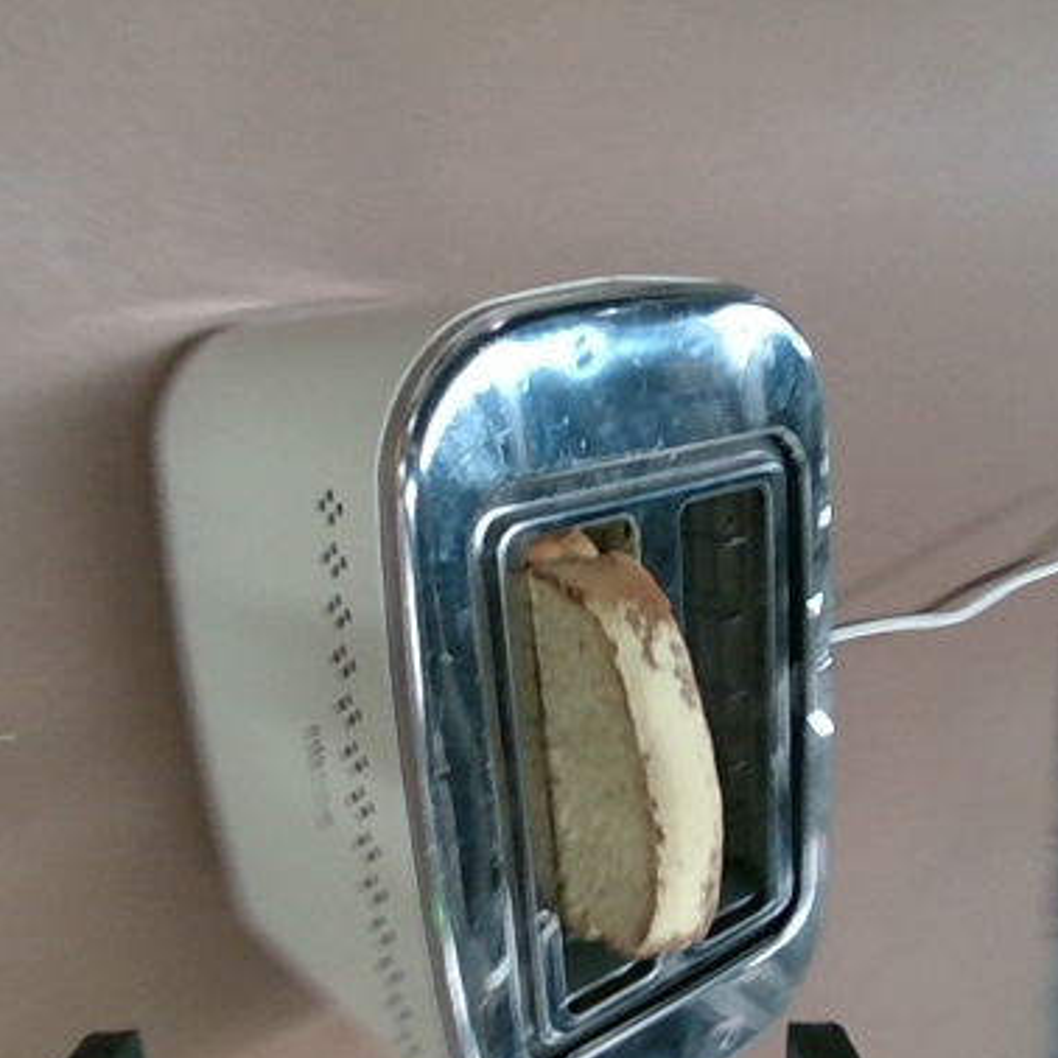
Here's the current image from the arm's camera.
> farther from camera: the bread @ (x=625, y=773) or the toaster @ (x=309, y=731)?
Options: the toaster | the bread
the toaster
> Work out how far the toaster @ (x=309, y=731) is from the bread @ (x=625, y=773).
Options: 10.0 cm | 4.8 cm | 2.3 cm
10.0 cm
